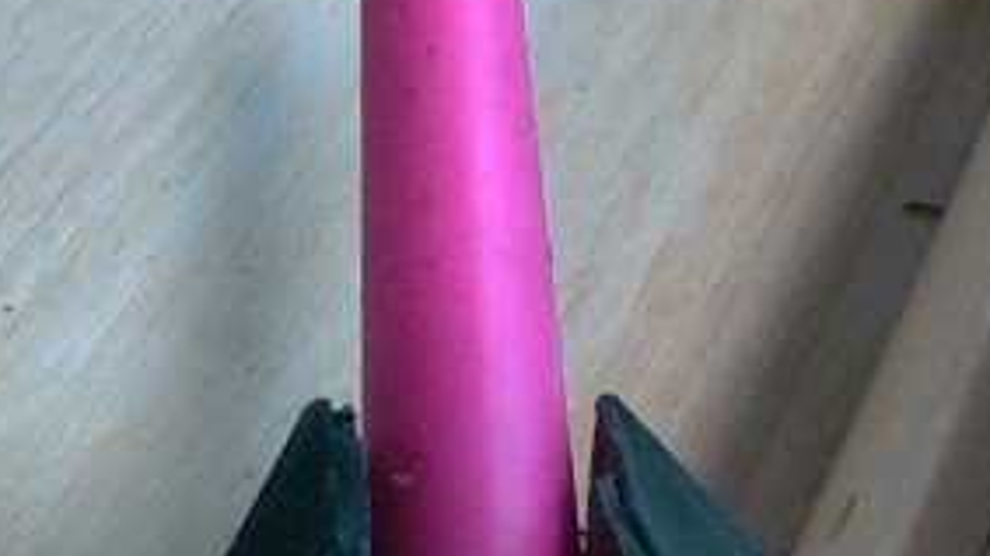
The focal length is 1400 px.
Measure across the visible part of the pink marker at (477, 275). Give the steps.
Actual size ≈ 1.4 cm
Endpoints: (366, 276), (552, 275)
Size in pixels = sqrt((552 - 366)^2 + (276 - 275)^2) = 186 px
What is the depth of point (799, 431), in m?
0.232
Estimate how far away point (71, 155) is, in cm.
27.1
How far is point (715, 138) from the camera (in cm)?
26.0
